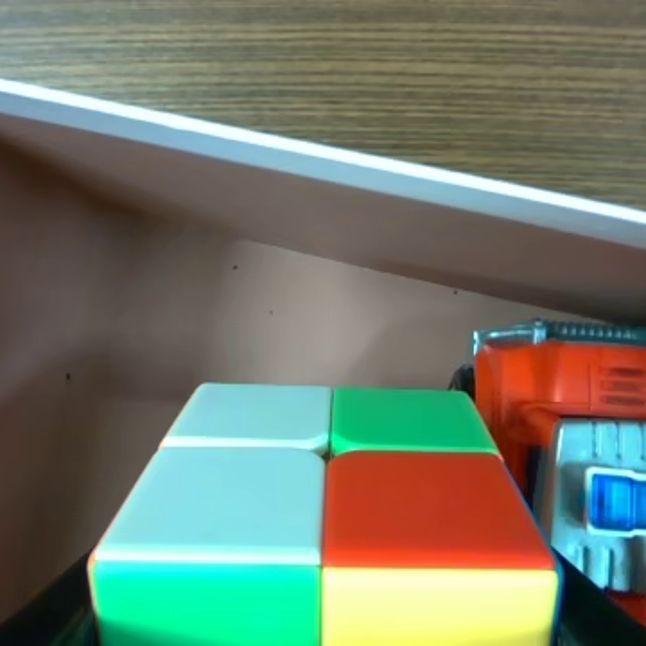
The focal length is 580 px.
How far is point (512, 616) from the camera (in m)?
0.063
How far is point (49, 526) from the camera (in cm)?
17.3
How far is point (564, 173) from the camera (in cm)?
17.4
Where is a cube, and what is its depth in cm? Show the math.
Location: (384, 420)
Edge pixels: (332, 421), (481, 420)
Size in the image = √((481 − 332)² + (421 − 420)²) = 149 px
Real size ≈ 2.4 cm
Depth = focal length × real size / size in the image = 580 × 2.4 / 149 = 9.3 cm
